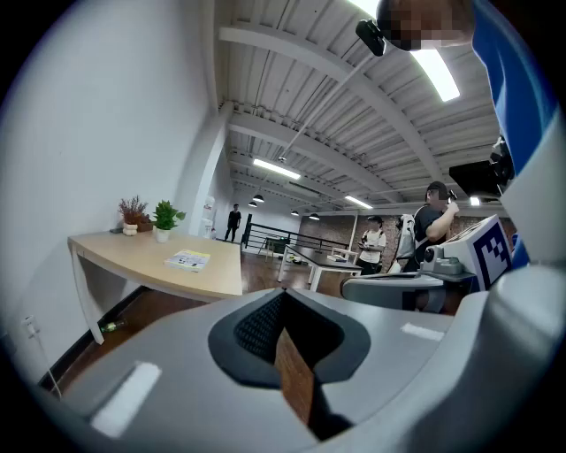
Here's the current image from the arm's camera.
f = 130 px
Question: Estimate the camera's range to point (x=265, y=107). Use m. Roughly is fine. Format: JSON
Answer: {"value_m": 1.8}

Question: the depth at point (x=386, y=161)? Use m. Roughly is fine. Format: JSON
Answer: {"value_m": 2.3}

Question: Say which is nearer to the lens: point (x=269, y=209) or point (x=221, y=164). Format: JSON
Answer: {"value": "point (x=221, y=164)"}

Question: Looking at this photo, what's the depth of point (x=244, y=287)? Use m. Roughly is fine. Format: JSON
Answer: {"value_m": 1.9}

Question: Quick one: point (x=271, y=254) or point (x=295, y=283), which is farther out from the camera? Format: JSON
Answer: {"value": "point (x=271, y=254)"}

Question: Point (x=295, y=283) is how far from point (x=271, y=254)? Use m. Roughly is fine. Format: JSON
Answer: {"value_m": 1.8}

